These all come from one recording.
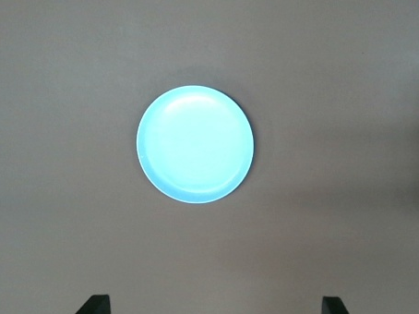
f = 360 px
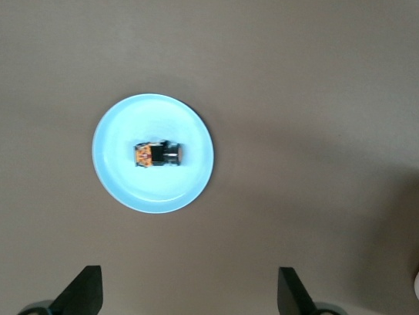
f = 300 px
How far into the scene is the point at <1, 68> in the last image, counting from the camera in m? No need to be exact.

0.46 m

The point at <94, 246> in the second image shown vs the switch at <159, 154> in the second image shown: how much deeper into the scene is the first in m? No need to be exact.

0.07 m

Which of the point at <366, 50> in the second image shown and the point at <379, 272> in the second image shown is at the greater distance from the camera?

the point at <379, 272> in the second image shown

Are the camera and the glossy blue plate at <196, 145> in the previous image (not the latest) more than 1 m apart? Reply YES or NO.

NO

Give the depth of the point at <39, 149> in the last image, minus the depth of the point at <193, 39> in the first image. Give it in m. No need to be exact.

-0.08 m

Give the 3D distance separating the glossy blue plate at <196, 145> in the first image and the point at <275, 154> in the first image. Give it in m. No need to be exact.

0.13 m

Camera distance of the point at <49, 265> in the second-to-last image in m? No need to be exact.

0.66 m

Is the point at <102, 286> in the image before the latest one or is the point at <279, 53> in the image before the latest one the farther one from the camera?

the point at <102, 286> in the image before the latest one

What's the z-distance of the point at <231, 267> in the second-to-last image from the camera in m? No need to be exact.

0.61 m

